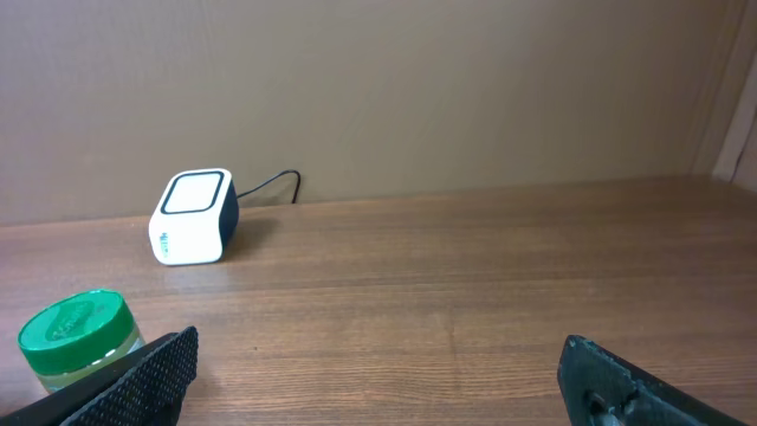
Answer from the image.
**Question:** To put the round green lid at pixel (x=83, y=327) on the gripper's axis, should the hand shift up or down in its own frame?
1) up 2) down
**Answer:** 2)

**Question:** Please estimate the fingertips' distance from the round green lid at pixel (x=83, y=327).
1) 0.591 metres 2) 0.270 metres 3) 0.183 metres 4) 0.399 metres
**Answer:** 2)

